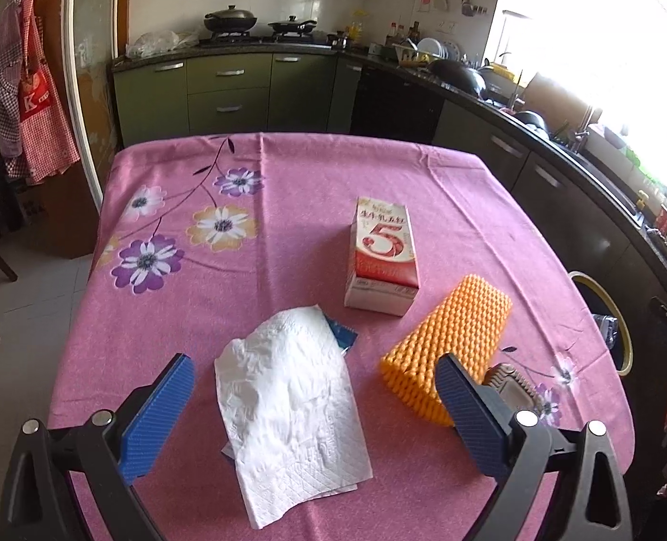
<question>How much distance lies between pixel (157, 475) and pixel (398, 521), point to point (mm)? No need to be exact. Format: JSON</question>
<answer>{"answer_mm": 153}</answer>
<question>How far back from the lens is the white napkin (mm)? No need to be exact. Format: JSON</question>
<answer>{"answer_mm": 143}</answer>
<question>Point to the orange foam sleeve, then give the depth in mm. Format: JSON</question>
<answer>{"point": [448, 340], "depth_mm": 200}</answer>
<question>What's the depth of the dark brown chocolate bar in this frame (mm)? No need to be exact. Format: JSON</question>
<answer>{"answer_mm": null}</answer>
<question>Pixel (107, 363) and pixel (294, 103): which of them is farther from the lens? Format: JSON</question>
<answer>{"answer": "pixel (294, 103)"}</answer>
